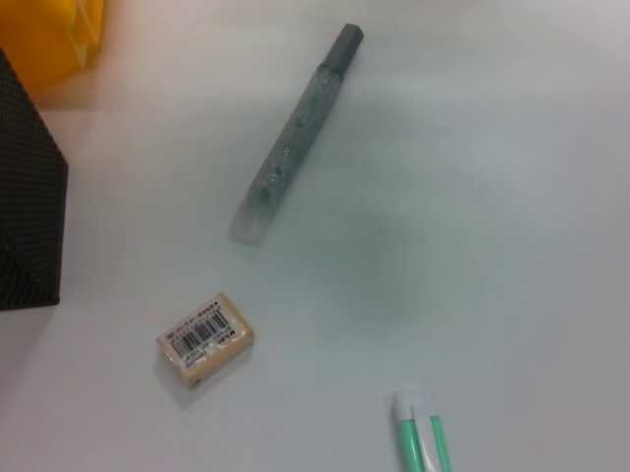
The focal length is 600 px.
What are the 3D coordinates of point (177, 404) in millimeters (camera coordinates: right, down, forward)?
(-51, 65, 237)

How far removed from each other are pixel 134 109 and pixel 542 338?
218 millimetres

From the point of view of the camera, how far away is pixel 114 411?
0.772ft

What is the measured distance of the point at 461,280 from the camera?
0.863 ft

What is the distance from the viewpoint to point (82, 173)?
0.283 m

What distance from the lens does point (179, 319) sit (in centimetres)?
25.2

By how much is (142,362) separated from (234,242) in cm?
6.4

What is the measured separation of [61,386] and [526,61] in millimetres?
274

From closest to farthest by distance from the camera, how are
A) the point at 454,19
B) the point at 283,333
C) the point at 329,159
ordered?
the point at 283,333, the point at 329,159, the point at 454,19

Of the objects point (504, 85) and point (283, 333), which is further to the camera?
point (504, 85)

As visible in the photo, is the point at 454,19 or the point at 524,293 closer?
the point at 524,293

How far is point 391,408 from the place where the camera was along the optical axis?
0.780 ft

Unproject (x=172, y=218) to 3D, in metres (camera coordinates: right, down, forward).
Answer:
(-0.062, -0.009, 0.274)

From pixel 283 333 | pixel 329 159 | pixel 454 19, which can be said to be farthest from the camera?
pixel 454 19

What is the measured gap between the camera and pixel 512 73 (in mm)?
317

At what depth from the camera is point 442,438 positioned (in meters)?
0.227

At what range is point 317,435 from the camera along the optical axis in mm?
233

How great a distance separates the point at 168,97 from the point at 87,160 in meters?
0.052

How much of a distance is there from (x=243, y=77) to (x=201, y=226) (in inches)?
3.50

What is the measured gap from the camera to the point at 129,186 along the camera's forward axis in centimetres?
28.1

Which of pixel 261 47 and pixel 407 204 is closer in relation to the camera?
pixel 407 204

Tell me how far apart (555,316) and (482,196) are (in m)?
0.063

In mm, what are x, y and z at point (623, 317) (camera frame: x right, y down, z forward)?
(134, 34, 258)
